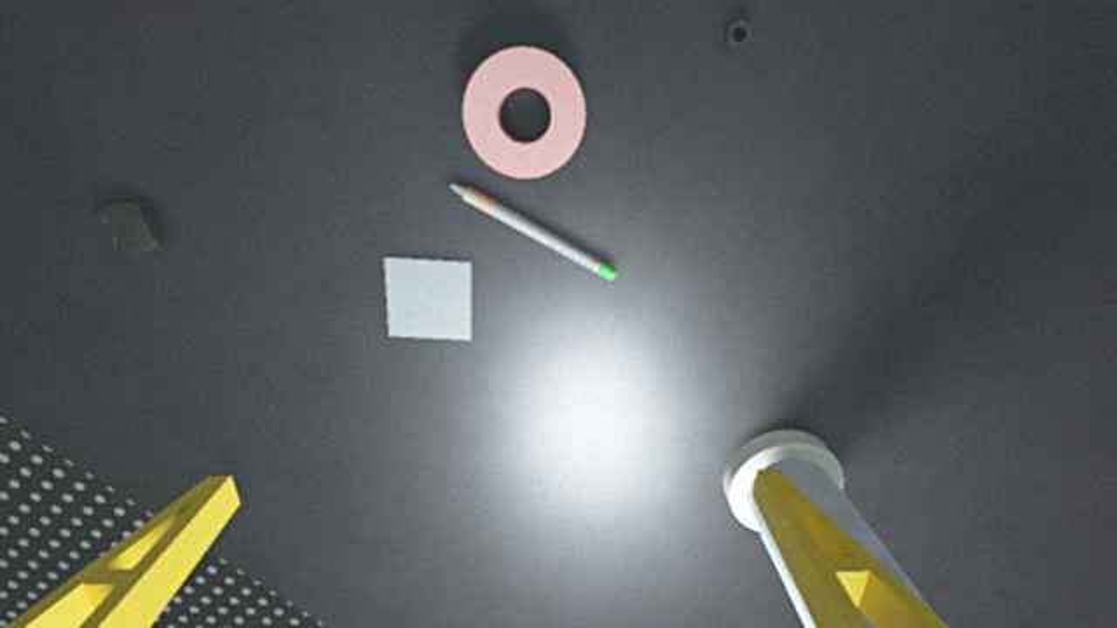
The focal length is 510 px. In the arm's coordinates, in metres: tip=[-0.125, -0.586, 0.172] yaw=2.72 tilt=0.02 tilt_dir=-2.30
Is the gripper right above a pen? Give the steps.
Pen: pixel (534, 231)
Where the gripper would land: (531, 223)
Offset right in the picture ≈ 0.002 m
Offset up in the picture ≈ -0.005 m
Picture right, in the arm's axes = (cos(yaw), sin(yaw)) = (cos(2.72), sin(2.72)) = (-0.912, 0.409)
Picture up, in the arm's axes = (-sin(yaw), cos(yaw)) = (-0.409, -0.912)
Move = offset right * picture right + offset up * picture up = 0.002 * (-0.912, 0.409) + (-0.005) * (-0.409, -0.912) = (0.000, 0.005) m
Goal = tip + move = (-0.125, -0.586) + (0.000, 0.005) = (-0.125, -0.581) m
Distance to move = sqrt(0.000^2 + 0.005^2) = 0.005 m
Lined up (within 0.02 m)? 0.005 < 0.02, so yes
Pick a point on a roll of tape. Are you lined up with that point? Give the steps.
Roll of tape: pixel (487, 103)
Where the gripper would land: (531, 223)
Offset right in the picture ≈ -0.022 m
Offset up in the picture ≈ 0.072 m
Picture right, in the arm's axes = (cos(yaw), sin(yaw)) = (cos(2.72), sin(2.72)) = (-0.912, 0.409)
Picture up, in the arm's axes = (-sin(yaw), cos(yaw)) = (-0.409, -0.912)
Move = offset right * picture right + offset up * picture up = -0.022 * (-0.912, 0.409) + 0.072 * (-0.409, -0.912) = (-0.009, -0.075) m
Goal = tip + move = (-0.125, -0.586) + (-0.009, -0.075) = (-0.134, -0.661) m
Distance to move = sqrt((-0.009)^2 + (-0.075)^2) = 0.076 m
Lined up (within 0.02 m)? 0.076 >= 0.02, so no
